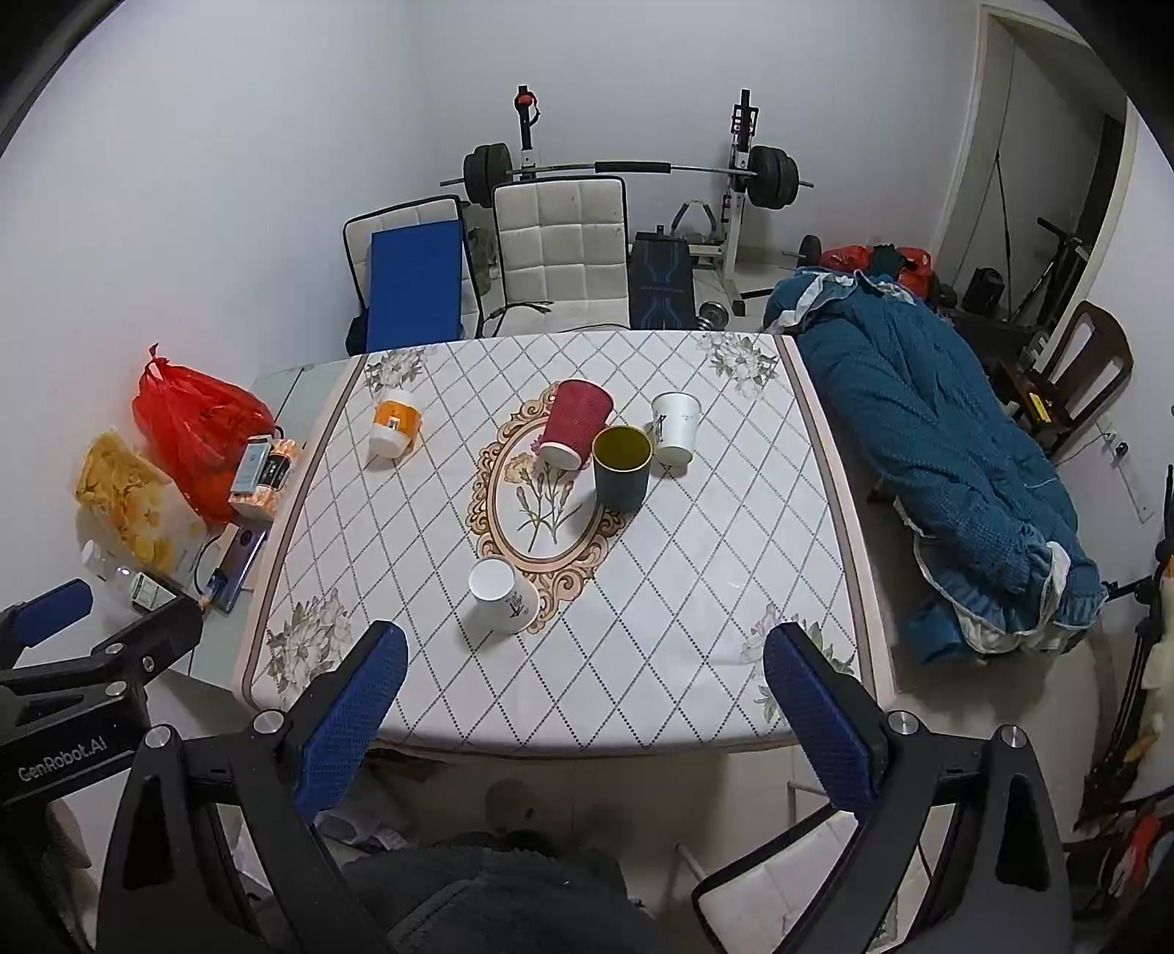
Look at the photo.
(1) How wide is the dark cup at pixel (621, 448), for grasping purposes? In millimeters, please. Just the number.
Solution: 63
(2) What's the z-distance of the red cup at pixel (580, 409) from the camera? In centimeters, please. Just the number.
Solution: 61.7
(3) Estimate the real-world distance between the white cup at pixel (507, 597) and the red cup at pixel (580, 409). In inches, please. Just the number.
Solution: 11.2
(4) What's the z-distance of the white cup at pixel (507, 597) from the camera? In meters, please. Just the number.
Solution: 0.465
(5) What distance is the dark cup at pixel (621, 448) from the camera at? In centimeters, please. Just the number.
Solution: 55.6
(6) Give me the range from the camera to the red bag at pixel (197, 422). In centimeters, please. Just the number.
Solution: 56.2
